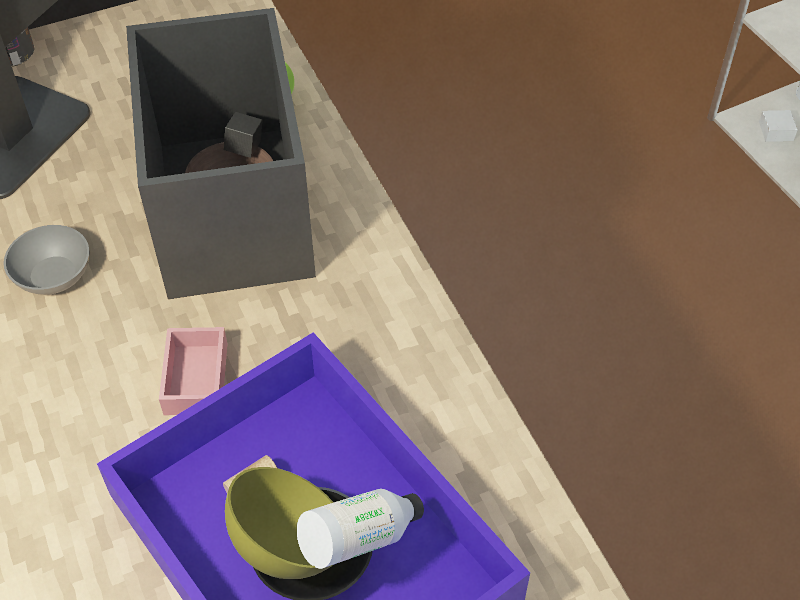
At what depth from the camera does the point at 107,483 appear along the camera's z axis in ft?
4.33

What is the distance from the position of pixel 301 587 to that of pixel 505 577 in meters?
0.23

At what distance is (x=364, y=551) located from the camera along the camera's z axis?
4.003 ft

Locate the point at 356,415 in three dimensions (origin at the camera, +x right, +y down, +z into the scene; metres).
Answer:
(-0.053, 0.141, 1.406)

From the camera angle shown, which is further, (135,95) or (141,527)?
(135,95)

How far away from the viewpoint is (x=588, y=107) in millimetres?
2838

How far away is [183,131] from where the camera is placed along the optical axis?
1703 millimetres

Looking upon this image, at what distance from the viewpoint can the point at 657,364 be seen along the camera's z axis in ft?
7.78

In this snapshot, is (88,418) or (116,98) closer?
(88,418)

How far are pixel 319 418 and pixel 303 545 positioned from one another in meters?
0.24

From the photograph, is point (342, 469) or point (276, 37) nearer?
point (342, 469)

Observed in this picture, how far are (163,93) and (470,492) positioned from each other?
2.368 feet

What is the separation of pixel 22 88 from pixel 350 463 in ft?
2.75

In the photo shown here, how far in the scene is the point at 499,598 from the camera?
121.6 centimetres

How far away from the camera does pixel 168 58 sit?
5.228 ft

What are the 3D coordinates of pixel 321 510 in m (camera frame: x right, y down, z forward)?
(-0.082, 0.219, 1.200)

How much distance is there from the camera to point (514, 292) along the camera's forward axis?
97.93 inches
